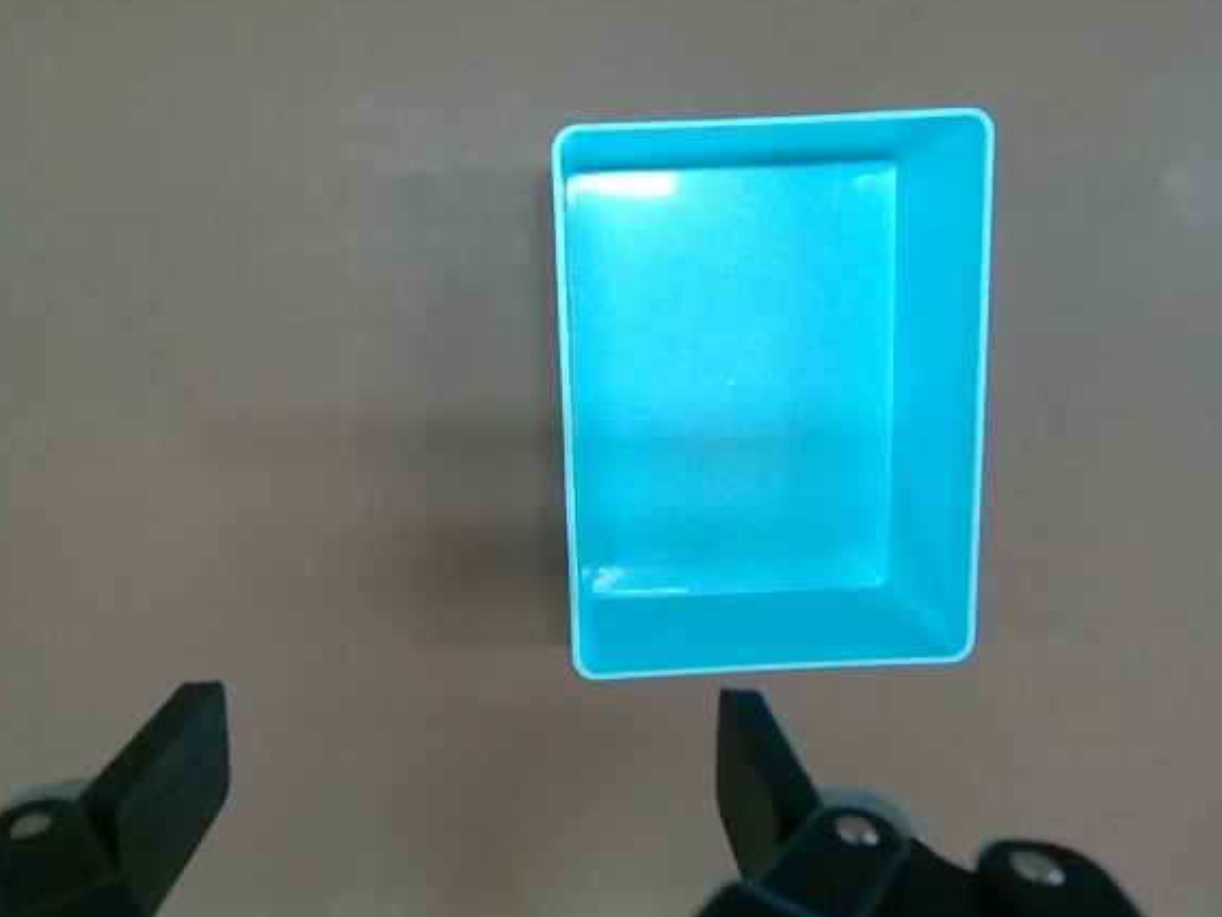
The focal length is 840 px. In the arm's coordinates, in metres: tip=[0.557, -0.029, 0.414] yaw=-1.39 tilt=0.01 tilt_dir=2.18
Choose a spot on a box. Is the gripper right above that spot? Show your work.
Box: at (771, 386)
Going straight down, the gripper lands at: (518, 420)
Error right in the image ≈ 0.172 m
Error up in the image ≈ 0.022 m
Image right, in the arm's axes = (cos(yaw), sin(yaw)) = (cos(-1.39), sin(-1.39)) = (0.180, -0.984)
Image up, in the arm's axes = (-sin(yaw), cos(yaw)) = (0.984, 0.180)
Move = error right · image right + error up · image up = 0.172 · (0.180, -0.984) + 0.022 · (0.984, 0.180) = (0.053, -0.165) m
Goal = tip + move = (0.557, -0.029) + (0.053, -0.165) = (0.610, -0.194) m
Distance to move = √(0.053² + (-0.165)²) = 0.173 m
Lined up (within 0.02 m)? 0.173 ≥ 0.02, so no
